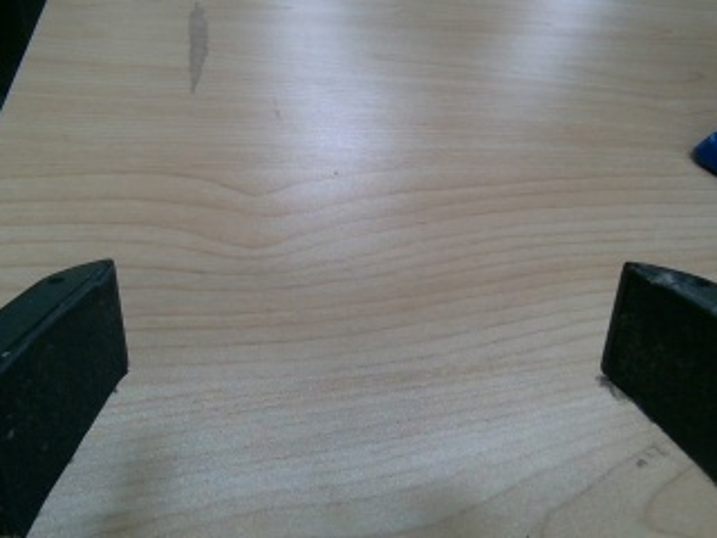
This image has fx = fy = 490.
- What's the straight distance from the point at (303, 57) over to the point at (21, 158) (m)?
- Roughly 0.137m.
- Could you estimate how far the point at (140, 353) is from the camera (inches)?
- Roughly 4.7in.
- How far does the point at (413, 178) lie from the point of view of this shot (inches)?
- Roughly 7.5in.
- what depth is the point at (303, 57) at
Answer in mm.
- Roughly 238mm.
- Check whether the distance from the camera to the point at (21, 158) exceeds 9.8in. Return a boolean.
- False
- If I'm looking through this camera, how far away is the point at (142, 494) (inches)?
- Roughly 3.9in.
